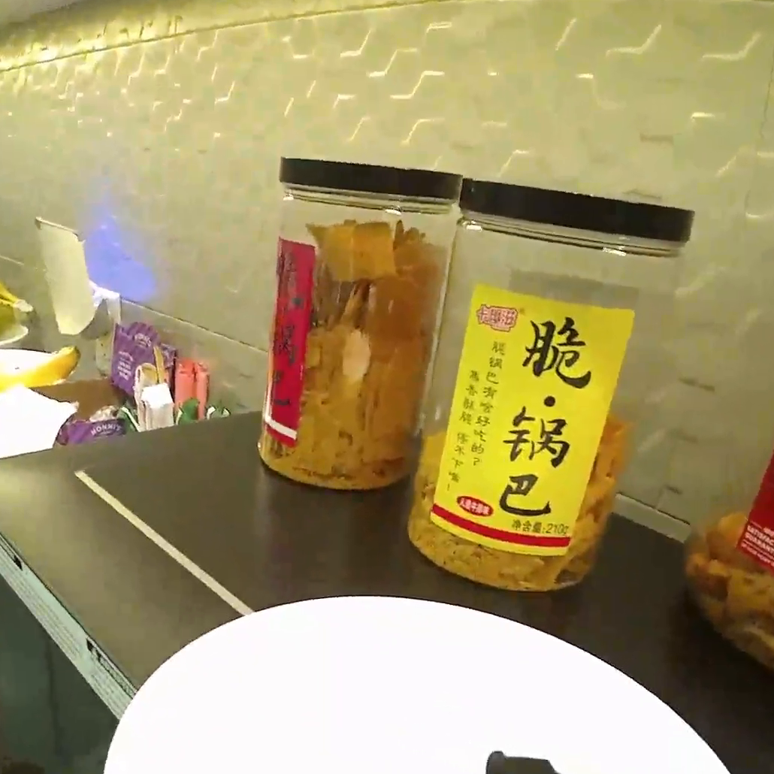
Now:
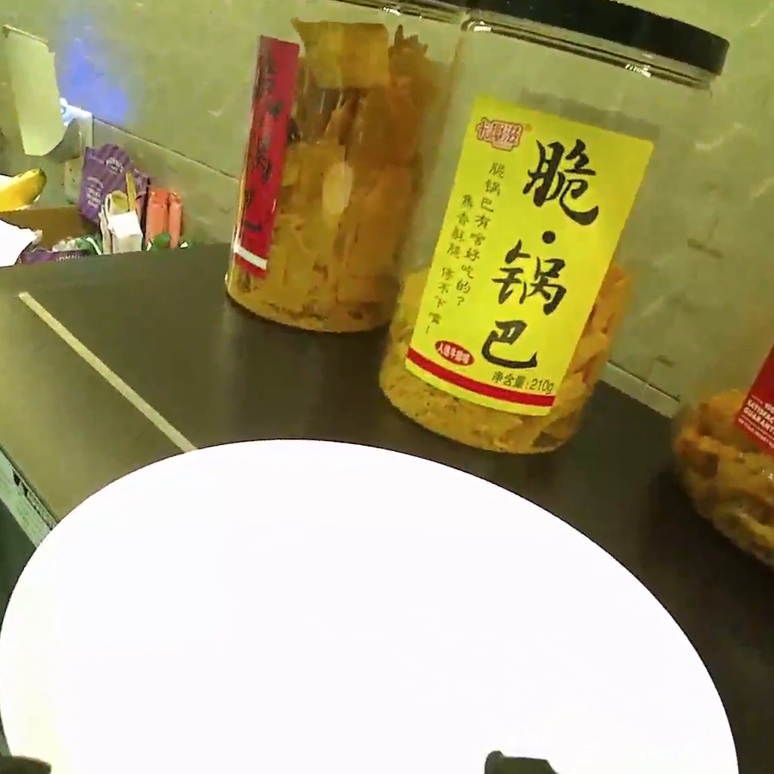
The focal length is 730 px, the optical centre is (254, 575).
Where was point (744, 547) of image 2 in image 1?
[762, 661]
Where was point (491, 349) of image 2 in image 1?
[508, 501]
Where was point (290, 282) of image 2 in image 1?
[319, 448]
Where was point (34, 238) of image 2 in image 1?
[73, 410]
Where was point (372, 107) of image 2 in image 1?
[382, 292]
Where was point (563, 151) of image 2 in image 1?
[555, 328]
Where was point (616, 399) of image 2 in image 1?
[629, 529]
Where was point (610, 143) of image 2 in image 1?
[596, 316]
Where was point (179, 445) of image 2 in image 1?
[235, 608]
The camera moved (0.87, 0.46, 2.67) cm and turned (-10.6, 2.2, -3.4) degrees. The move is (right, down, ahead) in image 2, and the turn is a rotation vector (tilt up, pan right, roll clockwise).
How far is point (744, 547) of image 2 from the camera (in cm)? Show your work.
In image 1: (762, 661)
Lens distortion: too large to triangulate
Estimated depth ≈ 27.3 cm
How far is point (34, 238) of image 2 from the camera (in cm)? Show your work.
In image 1: (73, 410)
Lens distortion: too large to triangulate
Estimated depth ≈ 73.1 cm
